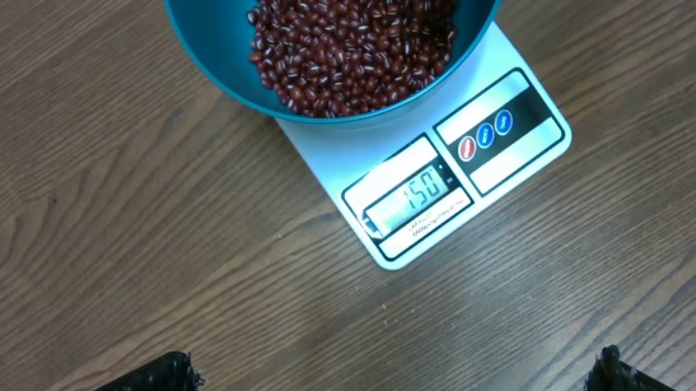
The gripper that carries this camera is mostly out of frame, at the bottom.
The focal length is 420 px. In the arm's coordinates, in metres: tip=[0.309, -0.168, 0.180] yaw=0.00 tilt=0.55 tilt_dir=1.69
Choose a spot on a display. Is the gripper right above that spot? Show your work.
Display: at (411, 198)
Where the gripper would land: (415, 304)
Error right in the image ≈ -0.002 m
Error up in the image ≈ 0.069 m
Image right, in the arm's axes = (cos(yaw), sin(yaw)) = (cos(0.00), sin(0.00)) = (1.000, 0.000)
Image up, in the arm's axes = (-sin(yaw), cos(yaw)) = (0.000, 1.000)
Move = error right × image right + error up × image up = -0.002 × (1.000, 0.000) + 0.069 × (0.000, 1.000) = (-0.002, 0.069) m
Goal = tip + move = (0.309, -0.168) + (-0.002, 0.069) = (0.307, -0.099) m
Length of the move = √((-0.002)² + 0.069²) = 0.069 m
Lined up (within 0.02 m)? 0.069 ≥ 0.02, so no
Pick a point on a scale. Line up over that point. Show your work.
Scale: at (414, 171)
Where the gripper would land: (415, 304)
Error right in the image ≈ 0.000 m
Error up in the image ≈ 0.086 m
Image right, in the arm's axes = (cos(yaw), sin(yaw)) = (cos(0.00), sin(0.00)) = (1.000, 0.000)
Image up, in the arm's axes = (-sin(yaw), cos(yaw)) = (0.000, 1.000)
Move = error right × image right + error up × image up = 0.000 × (1.000, 0.000) + 0.086 × (0.000, 1.000) = (0.000, 0.086) m
Goal = tip + move = (0.309, -0.168) + (0.000, 0.086) = (0.309, -0.082) m
Length of the move = √(0.000² + 0.086²) = 0.086 m
Lined up before moving (within 0.02 m)? 0.086 ≥ 0.02, so no
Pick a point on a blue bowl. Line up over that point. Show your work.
Blue bowl: at (213, 29)
Where the gripper would land: (415, 304)
Error right in the image ≈ -0.108 m
Error up in the image ≈ 0.153 m
Image right, in the arm's axes = (cos(yaw), sin(yaw)) = (cos(0.00), sin(0.00)) = (1.000, 0.000)
Image up, in the arm's axes = (-sin(yaw), cos(yaw)) = (0.000, 1.000)
Move = error right × image right + error up × image up = -0.108 × (1.000, 0.000) + 0.153 × (0.000, 1.000) = (-0.108, 0.153) m
Goal = tip + move = (0.309, -0.168) + (-0.108, 0.153) = (0.201, -0.015) m
Length of the move = √((-0.108)² + 0.153²) = 0.187 m
Lined up before moving (within 0.02 m)? 0.187 ≥ 0.02, so no
